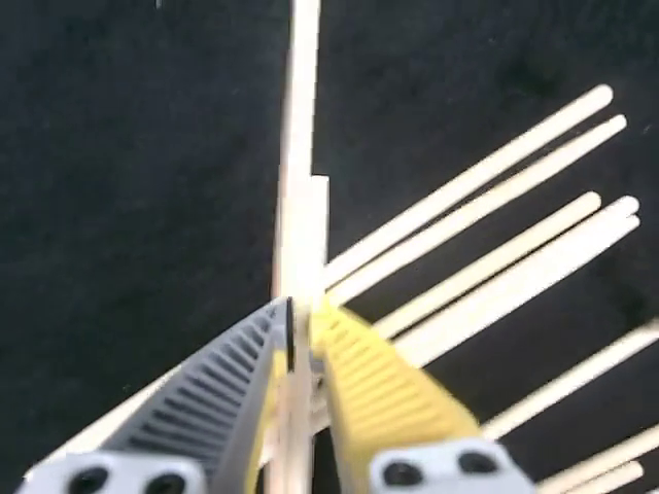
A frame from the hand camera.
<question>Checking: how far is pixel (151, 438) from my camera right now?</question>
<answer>Around 8.4cm.</answer>
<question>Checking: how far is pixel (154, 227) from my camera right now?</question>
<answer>Around 14.4cm.</answer>
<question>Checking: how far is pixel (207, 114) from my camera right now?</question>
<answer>Around 14.2cm.</answer>
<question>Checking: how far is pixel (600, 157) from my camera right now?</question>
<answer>Around 16.4cm.</answer>
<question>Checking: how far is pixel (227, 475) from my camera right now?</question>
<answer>Around 7.9cm.</answer>
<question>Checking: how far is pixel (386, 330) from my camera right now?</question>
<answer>Around 16.2cm.</answer>
